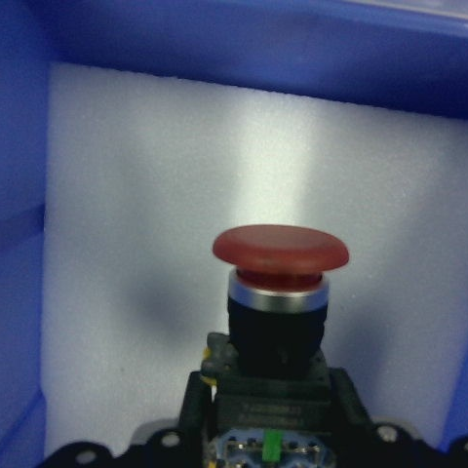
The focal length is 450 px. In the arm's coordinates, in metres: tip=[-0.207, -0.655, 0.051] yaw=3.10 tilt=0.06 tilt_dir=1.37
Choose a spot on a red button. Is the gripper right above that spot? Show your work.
Red button: pixel (280, 249)
Spot straight below the gripper: (266, 397)
Offset right in the picture ≈ 0.003 m
Offset up in the picture ≈ 0.058 m
Picture right, in the arm's axes = (cos(yaw), sin(yaw)) = (cos(3.10), sin(3.10)) = (-0.999, 0.042)
Picture up, in the arm's axes = (-sin(yaw), cos(yaw)) = (-0.042, -0.999)
Move = offset right · picture right + offset up · picture up = 0.003 · (-0.999, 0.042) + 0.058 · (-0.042, -0.999) = (-0.005, -0.058) m
Target = tip + move = (-0.207, -0.655) + (-0.005, -0.058) = (-0.212, -0.713) m
Distance to move = √((-0.005)² + (-0.058)²) = 0.058 m
Lined up (within 0.02 m)? 0.058 ≥ 0.02, so no
